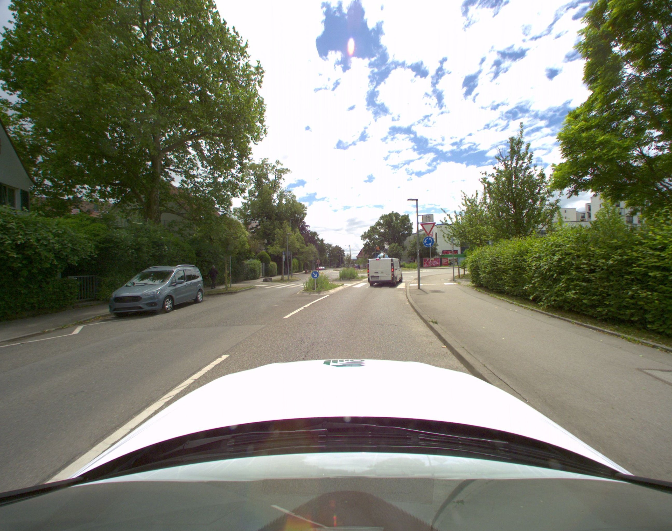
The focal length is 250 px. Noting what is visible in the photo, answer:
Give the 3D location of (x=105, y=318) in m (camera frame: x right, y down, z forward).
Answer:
(-8.20, 1.87, 8.76)

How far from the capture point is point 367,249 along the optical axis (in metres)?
76.3

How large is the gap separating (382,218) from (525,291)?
239 feet

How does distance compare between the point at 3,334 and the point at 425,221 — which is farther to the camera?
the point at 425,221

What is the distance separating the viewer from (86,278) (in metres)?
10.6

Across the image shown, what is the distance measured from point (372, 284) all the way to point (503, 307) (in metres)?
10.5

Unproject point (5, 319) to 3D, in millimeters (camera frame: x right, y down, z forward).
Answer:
(-10195, 1649, 7649)

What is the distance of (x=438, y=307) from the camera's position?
316 inches

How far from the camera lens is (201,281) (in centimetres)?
1210

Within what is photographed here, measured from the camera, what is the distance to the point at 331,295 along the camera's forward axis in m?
12.2

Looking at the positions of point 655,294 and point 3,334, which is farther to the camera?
point 3,334

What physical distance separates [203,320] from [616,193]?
12.3m

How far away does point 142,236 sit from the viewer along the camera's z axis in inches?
503

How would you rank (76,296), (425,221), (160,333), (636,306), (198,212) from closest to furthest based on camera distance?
(636,306) → (160,333) → (76,296) → (425,221) → (198,212)

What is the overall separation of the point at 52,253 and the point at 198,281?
15.2 feet

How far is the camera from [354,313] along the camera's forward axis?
7.95 metres

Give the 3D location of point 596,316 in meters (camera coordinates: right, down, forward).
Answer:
(5.58, 1.13, 5.49)

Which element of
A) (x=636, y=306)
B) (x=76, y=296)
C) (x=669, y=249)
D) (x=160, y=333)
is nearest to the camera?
(x=669, y=249)

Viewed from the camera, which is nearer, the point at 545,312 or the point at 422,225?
the point at 545,312

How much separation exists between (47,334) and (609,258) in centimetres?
1352

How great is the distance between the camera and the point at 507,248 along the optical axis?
8.98 metres

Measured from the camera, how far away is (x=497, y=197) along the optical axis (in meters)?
12.1

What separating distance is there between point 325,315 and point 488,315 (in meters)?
4.43
